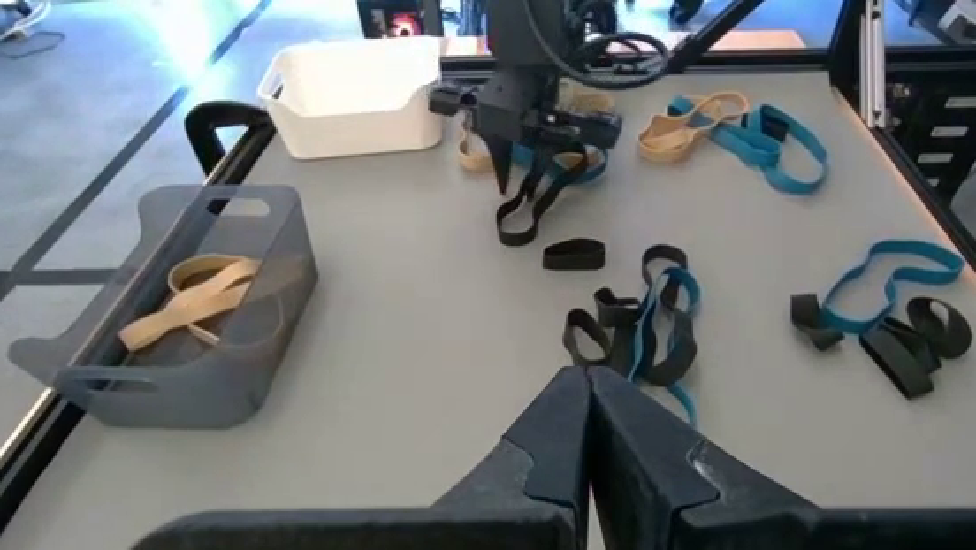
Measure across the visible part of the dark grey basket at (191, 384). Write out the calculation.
True size ≈ 21.4 cm
Edges: (98, 418), (296, 195)
Size in the image = √((296 - 98)² + (418 - 195)²) = 298 px
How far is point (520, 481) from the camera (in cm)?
6.4
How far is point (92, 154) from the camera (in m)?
2.341
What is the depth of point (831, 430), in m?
0.385
